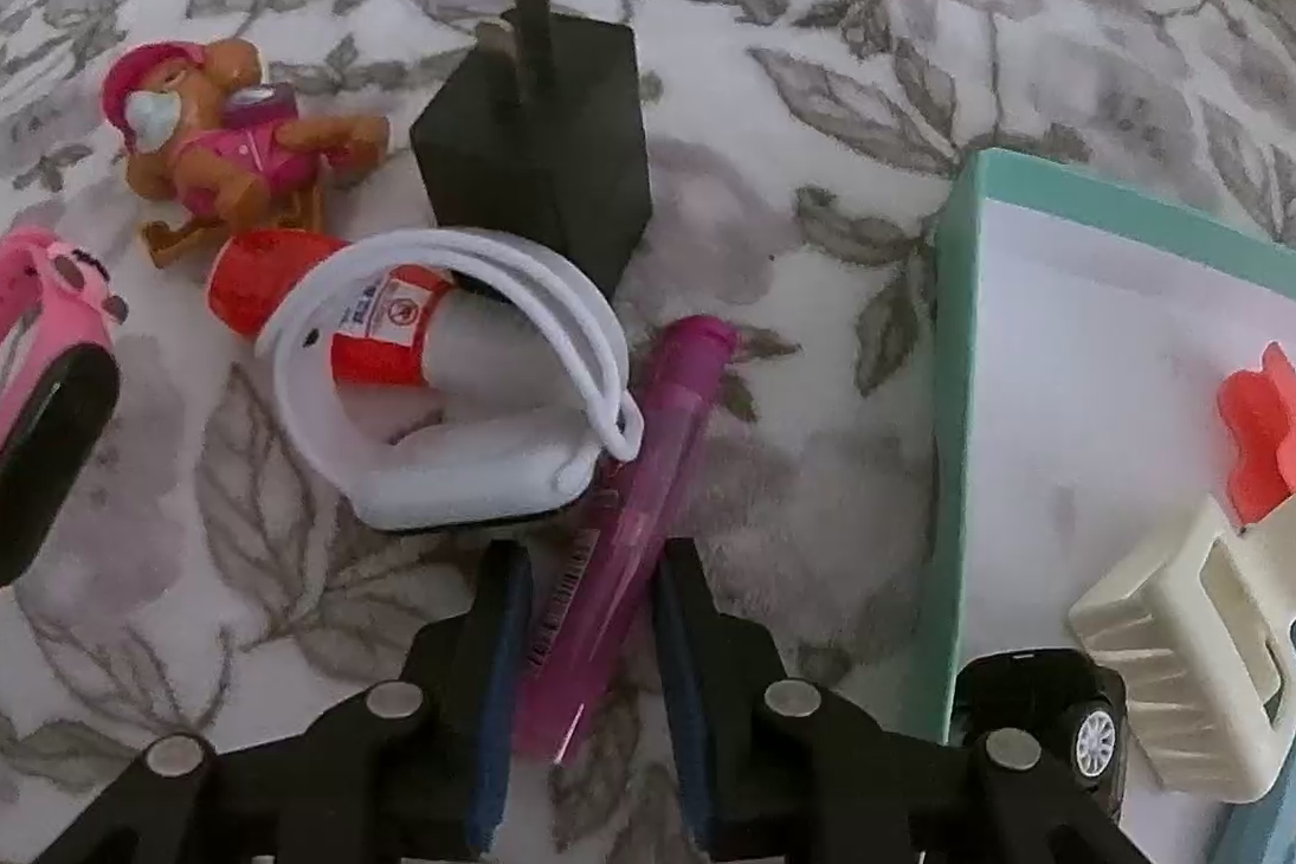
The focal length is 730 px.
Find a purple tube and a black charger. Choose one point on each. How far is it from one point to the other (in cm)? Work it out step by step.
Purple tube: at (642, 495), depth ≈ 12.1 cm
Black charger: at (535, 140), depth ≈ 10.6 cm
Difference in the image plane ≈ 5.8 cm
Depth difference = 12.1 - 10.6 = 1.5 cm
Straight-line distance = √(difference in the image plane² + depth difference²) = √(5.8² + 1.5²) = 6.0 cm
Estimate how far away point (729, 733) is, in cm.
7.6
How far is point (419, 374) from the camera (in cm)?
13.0
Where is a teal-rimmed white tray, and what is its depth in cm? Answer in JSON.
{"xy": [959, 369], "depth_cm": 11.2}
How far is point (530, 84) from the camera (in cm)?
10.9
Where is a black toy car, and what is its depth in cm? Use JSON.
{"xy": [1040, 709], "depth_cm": 8.2}
